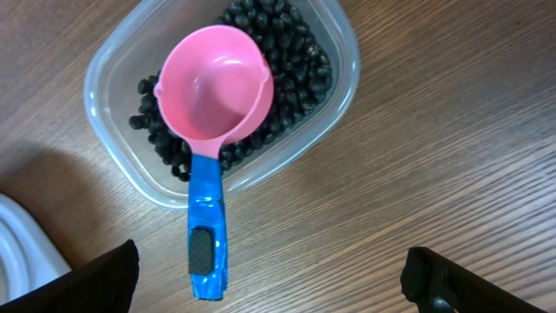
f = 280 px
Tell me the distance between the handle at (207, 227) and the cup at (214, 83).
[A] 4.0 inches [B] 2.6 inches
[A] 4.0 inches
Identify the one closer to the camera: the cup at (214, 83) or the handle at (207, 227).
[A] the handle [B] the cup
[A] the handle
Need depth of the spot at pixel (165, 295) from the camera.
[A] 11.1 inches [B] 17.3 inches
[A] 11.1 inches
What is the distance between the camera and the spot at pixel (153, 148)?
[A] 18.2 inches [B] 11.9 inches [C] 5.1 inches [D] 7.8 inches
[D] 7.8 inches
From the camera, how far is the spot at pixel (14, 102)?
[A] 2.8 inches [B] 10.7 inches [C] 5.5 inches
[B] 10.7 inches
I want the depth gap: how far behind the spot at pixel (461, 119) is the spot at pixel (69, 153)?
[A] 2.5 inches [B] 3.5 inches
[A] 2.5 inches
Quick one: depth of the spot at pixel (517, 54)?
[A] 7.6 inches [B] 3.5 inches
[A] 7.6 inches
